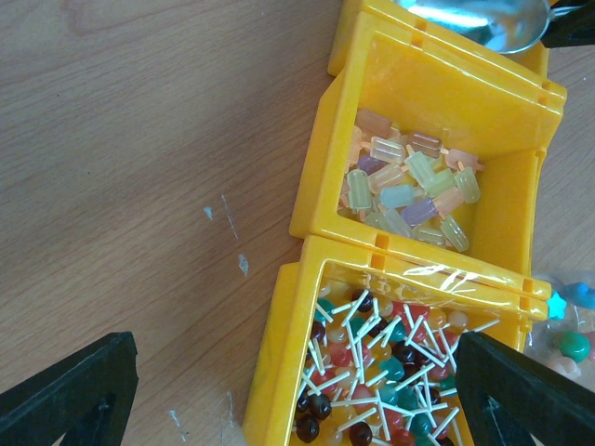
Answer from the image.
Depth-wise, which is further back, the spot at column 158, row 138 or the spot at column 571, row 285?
The spot at column 571, row 285.
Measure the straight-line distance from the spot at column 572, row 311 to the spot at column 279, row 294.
About 26.0 centimetres.
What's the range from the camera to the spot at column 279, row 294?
About 21.2 centimetres.
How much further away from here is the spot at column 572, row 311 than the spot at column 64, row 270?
About 10.5 centimetres.
